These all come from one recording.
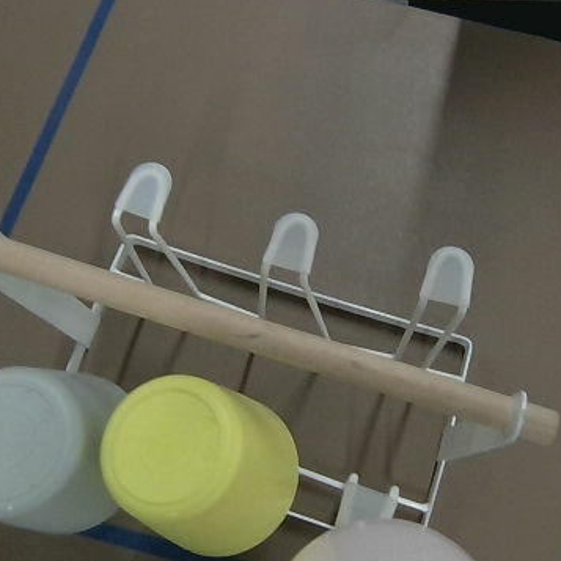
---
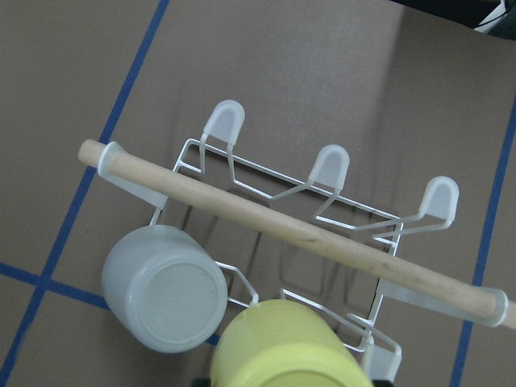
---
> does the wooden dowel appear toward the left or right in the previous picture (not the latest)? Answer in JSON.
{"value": "right"}
